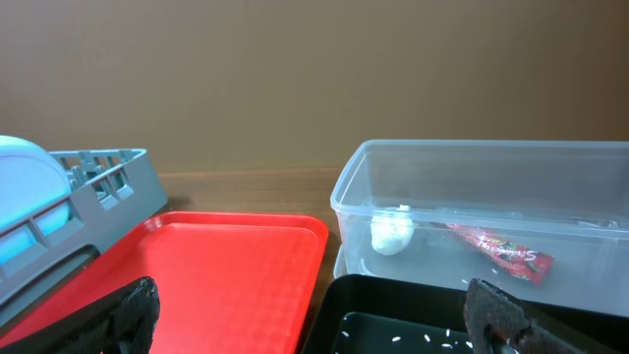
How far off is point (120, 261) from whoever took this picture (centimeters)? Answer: Approx. 43 centimeters
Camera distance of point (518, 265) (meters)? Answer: Approx. 0.27 meters
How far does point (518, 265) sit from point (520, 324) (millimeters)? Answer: Approx. 238 millimeters
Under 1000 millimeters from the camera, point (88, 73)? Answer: Yes
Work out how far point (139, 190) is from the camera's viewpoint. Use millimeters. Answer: Approx. 502 millimeters
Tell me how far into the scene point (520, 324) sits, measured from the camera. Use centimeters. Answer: Approx. 7 centimeters
